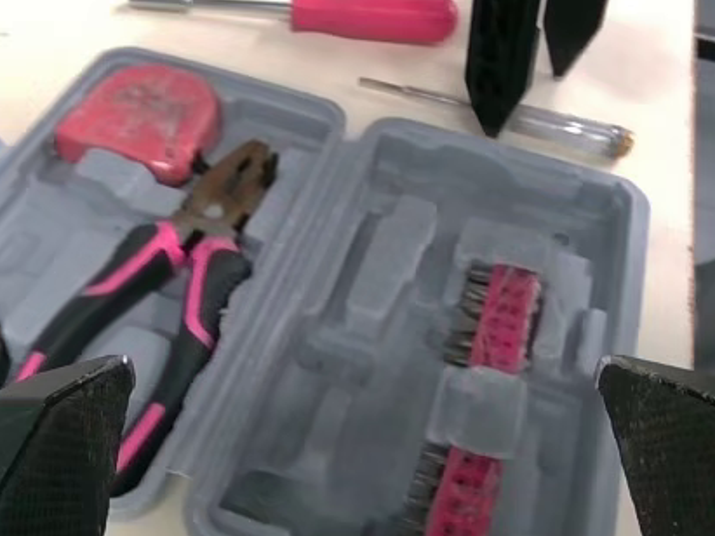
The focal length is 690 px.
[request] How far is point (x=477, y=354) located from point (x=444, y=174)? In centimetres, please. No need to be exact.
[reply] 9 cm.
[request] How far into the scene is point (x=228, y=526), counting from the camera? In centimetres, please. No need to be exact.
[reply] 18 cm.
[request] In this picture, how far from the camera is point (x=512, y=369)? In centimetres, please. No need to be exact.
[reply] 23 cm.
